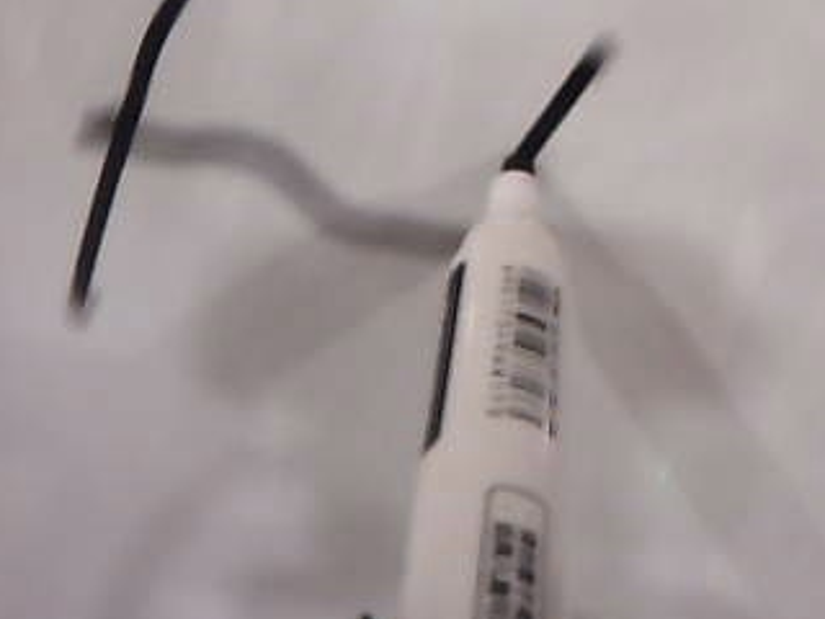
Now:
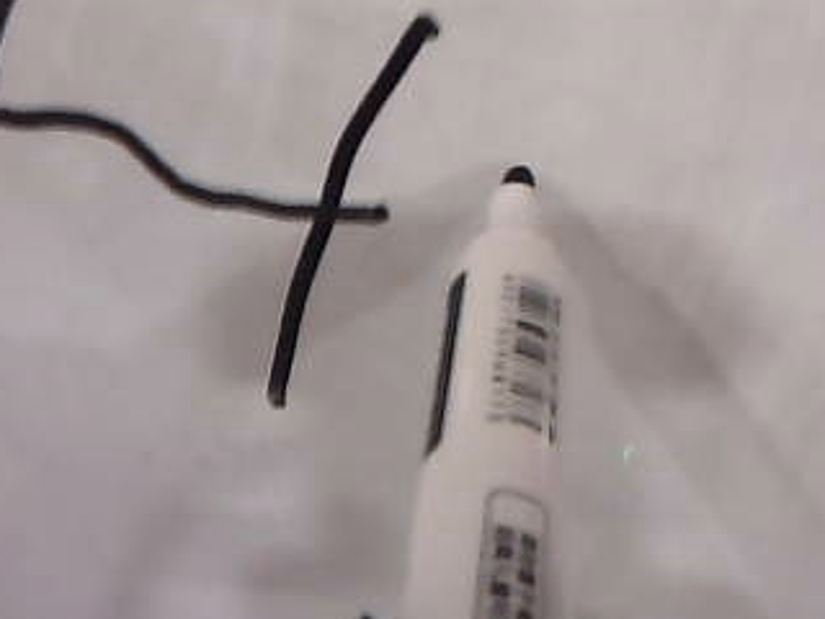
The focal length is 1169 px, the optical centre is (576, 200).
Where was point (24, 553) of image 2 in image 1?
[144, 593]
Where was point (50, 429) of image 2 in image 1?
[179, 467]
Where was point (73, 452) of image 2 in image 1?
[202, 491]
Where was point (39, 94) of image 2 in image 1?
[189, 125]
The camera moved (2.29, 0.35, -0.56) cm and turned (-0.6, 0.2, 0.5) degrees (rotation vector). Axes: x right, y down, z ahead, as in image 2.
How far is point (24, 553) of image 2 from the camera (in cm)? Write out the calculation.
Same point in image 1: (144, 593)
Lens distortion: small
Corrected for the turn = (144, 593) rotated by (0.6, -0.2, -0.5) degrees = (144, 584)
Parallax in x = 144 - 24 = 120 px
Pixels from centre = 144 - 576 = -432 px
Depth = (focal length · move right - pixels from centre · move ahead) / parallax = (1169 · 2.29 - (-432) · (-0.56)) / 120 = (2677.01 - 241.92) / 120 = 2435.09 / 120 = 20.3 cm
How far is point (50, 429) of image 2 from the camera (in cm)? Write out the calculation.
Same point in image 1: (179, 467)
Lens distortion: small
Corrected for the turn = (179, 467) rotated by (0.6, -0.2, -0.5) degrees = (178, 458)
Parallax in x = 178 - 50 = 128 px
Pixels from centre = 178 - 576 = -398 px
Depth = (focal length · move right - pixels from centre · move ahead) / parallax = (1169 · 2.29 - (-398) · (-0.56)) / 128 = (2677.01 - 222.88) / 128 = 2454.13 / 128 = 19.2 cm
